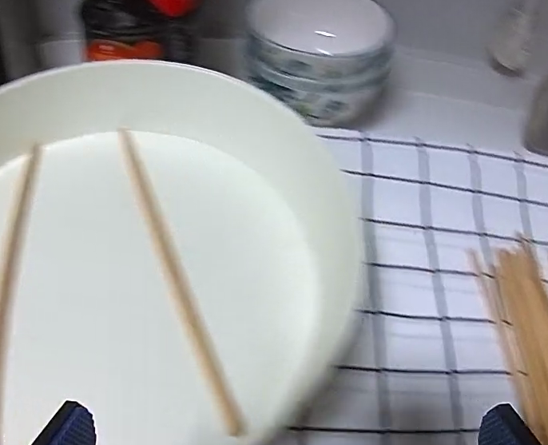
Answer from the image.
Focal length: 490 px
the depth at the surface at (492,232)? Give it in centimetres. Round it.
36 centimetres from the camera.

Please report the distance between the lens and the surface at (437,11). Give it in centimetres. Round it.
43 centimetres, roughly.

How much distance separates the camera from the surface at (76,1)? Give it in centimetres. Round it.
Roughly 41 centimetres from the viewpoint.

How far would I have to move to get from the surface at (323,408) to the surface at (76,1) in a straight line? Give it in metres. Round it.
0.41 metres

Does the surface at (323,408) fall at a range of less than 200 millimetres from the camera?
no

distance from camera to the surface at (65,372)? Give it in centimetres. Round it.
Its depth is about 23 centimetres.

